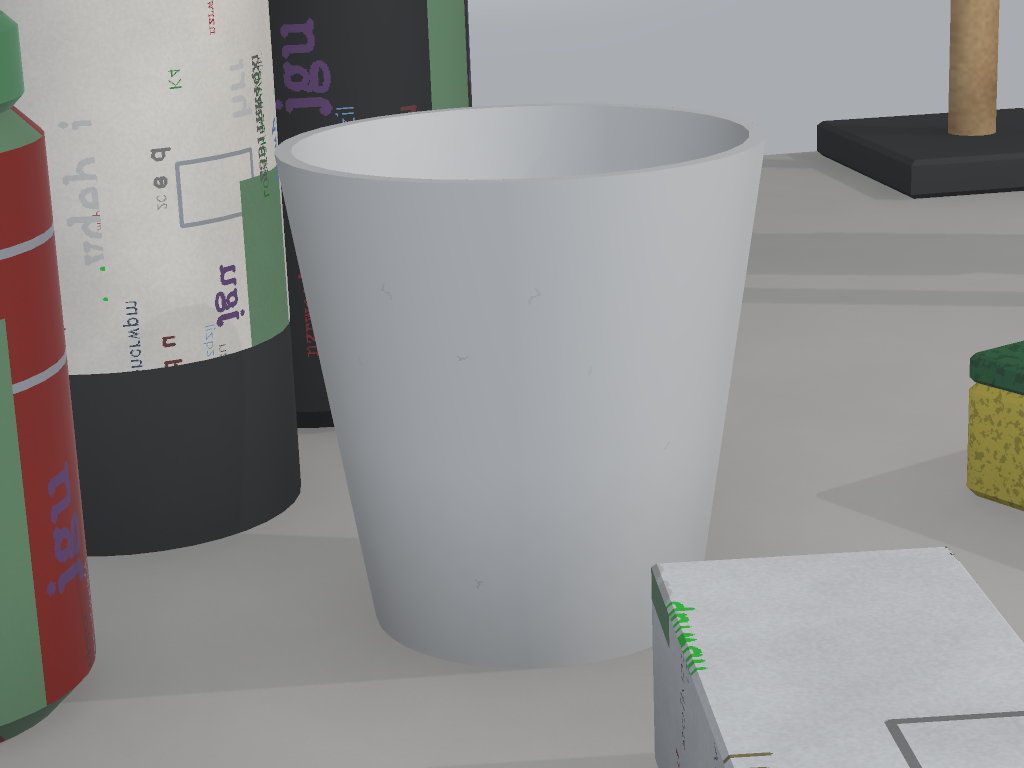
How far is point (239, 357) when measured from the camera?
17.02 inches

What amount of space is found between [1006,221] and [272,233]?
36.9 cm

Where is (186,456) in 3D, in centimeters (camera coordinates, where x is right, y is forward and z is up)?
(-6.9, 42.8, -1.5)

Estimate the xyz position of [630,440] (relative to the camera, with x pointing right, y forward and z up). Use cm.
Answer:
(2.1, 35.1, -1.0)

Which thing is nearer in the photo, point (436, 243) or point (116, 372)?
point (436, 243)

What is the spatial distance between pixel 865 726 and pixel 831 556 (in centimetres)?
6.1

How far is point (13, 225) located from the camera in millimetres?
324

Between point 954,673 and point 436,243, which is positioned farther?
point 436,243

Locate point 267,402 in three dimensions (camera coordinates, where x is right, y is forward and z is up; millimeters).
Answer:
(-53, 442, -4)

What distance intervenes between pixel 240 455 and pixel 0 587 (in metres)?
0.110

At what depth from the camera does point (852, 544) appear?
42.0 cm

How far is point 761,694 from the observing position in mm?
270

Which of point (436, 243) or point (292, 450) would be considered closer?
point (436, 243)

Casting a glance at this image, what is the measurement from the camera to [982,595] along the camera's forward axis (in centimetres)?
30.0

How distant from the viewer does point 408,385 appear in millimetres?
348

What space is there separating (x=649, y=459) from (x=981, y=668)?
9.3 centimetres

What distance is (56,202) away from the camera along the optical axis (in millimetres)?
409

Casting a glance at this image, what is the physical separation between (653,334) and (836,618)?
0.070 m

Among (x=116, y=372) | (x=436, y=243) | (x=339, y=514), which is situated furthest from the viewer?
(x=339, y=514)

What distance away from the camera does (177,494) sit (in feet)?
1.409

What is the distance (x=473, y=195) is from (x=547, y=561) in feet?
0.225

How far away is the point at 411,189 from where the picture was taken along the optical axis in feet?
1.089

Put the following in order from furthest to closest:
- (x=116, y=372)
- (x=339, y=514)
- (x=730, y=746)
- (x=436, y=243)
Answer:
(x=339, y=514) → (x=116, y=372) → (x=436, y=243) → (x=730, y=746)
